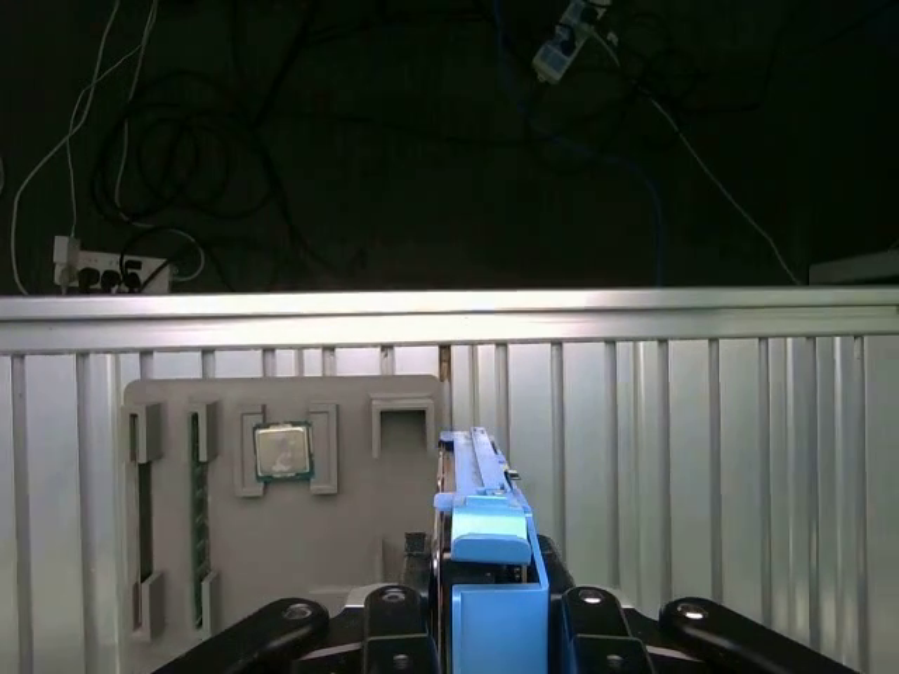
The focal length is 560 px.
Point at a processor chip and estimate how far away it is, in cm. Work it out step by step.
Pixel: (283, 445)
Edges: (282, 423), (284, 479)
Span in the image = sqrt((284 - 282)^2 + (479 - 423)^2) = 56 px
True span: about 3.6 cm
Depth = focal length * true span / span in the image = 560 * 3.6 / 56 = 36.0 cm
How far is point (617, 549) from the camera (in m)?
0.403
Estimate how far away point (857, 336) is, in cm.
42.5
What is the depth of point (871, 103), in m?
1.335
